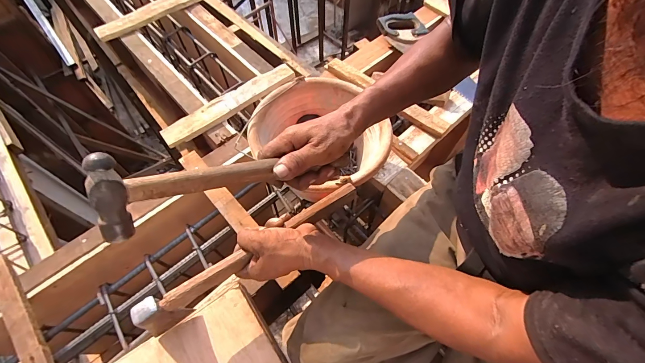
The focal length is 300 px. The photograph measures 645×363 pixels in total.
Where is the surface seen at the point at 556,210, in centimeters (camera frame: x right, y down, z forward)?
(16.5, 2.1, 21.3)

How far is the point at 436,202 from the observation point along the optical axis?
0.454m

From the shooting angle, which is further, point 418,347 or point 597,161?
point 418,347

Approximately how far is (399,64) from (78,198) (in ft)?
6.990

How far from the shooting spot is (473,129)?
14.66 inches

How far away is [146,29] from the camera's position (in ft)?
2.948

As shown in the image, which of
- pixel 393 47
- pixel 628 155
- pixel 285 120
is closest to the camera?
pixel 628 155

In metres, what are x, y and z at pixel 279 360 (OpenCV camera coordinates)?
(-0.062, 0.255, 0.431)

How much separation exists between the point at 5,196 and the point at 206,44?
0.844 meters

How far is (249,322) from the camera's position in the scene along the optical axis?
0.447 meters

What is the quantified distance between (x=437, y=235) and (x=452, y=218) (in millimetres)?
36

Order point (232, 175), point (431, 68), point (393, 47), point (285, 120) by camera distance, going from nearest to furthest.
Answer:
1. point (232, 175)
2. point (431, 68)
3. point (285, 120)
4. point (393, 47)

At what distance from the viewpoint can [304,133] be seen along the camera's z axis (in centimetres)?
35.4

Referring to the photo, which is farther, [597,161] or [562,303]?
[562,303]

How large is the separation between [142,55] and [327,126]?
71.6 cm

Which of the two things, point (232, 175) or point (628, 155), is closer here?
point (628, 155)

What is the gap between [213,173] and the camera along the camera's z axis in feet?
1.002

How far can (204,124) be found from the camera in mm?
685

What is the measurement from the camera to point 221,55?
2.977 ft

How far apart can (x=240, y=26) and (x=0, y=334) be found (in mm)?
1462

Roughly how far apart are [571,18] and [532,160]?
0.102m

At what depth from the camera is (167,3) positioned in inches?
35.38

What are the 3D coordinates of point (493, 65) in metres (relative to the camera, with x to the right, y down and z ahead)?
(0.183, -0.124, 0.323)
